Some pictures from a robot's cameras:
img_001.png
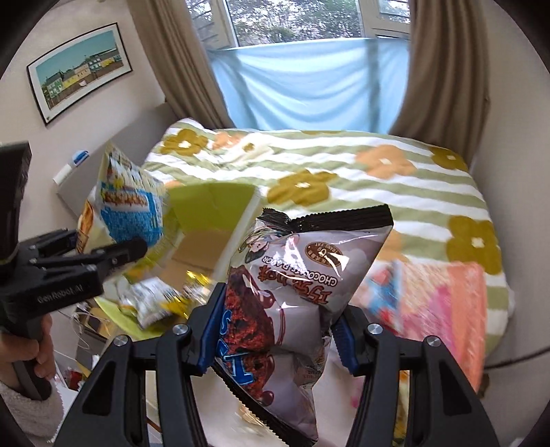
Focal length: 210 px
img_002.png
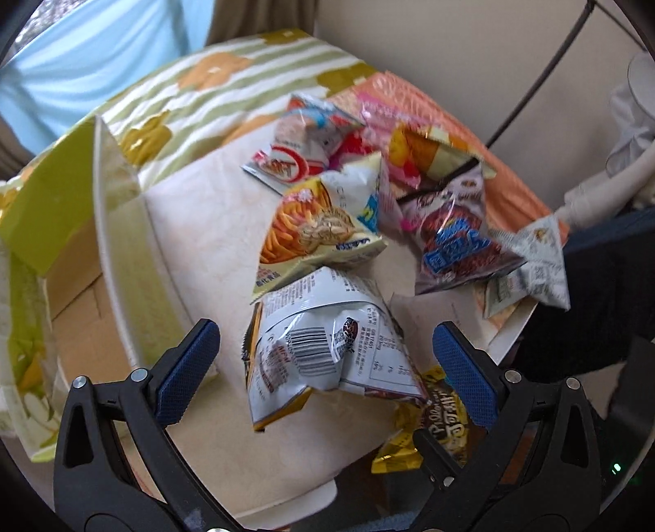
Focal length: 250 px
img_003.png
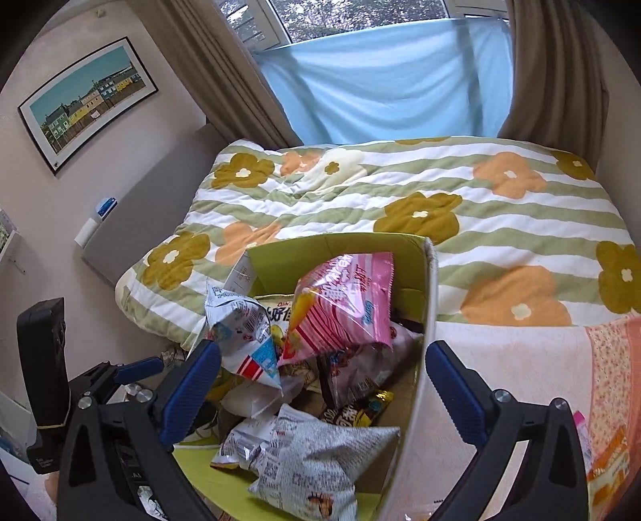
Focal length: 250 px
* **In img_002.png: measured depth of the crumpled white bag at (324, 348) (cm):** 11.2
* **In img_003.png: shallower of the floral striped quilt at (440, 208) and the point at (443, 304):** point at (443, 304)
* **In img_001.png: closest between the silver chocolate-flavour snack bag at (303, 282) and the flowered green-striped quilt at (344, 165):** silver chocolate-flavour snack bag
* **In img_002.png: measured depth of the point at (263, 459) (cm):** 15.8
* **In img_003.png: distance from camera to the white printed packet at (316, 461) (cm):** 12.5
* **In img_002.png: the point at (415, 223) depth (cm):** 21.8
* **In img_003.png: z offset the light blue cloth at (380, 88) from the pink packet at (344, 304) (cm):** 68.5
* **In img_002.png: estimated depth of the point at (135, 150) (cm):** 48.5
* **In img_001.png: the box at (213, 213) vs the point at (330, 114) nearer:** box at (213, 213)
